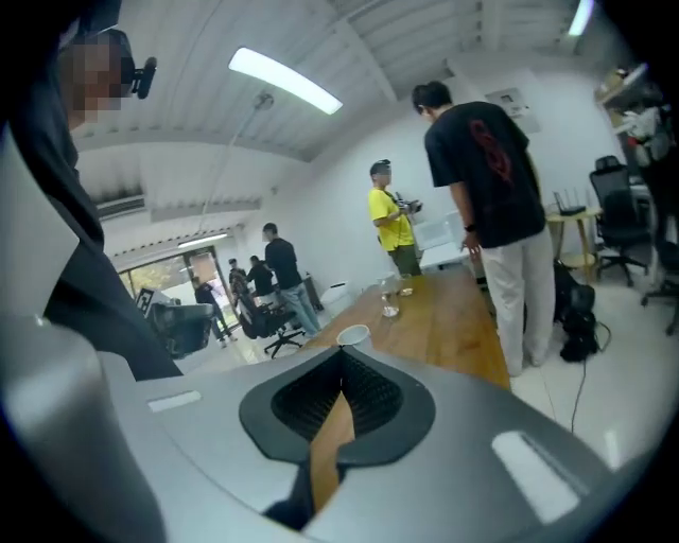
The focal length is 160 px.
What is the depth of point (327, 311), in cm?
231.8
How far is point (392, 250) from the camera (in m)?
1.591
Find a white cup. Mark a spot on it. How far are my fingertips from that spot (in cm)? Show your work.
Where the fingertips would meet: pixel (331, 341), depth: about 10.7 cm
White cup: pixel (351, 335), depth: about 36.0 cm
Forward = object depth - fingertip depth = 36.0 - 10.7 = 25.3 cm
Right of the fingertips: about 3.2 cm
Down from the fingertips: about 11.1 cm
Distance = sqrt(forward^2 + right^2 + down^2) = sqrt(25.3^2 + 3.2^2 + 11.1^2) = 27.8 cm
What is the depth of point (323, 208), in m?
2.663
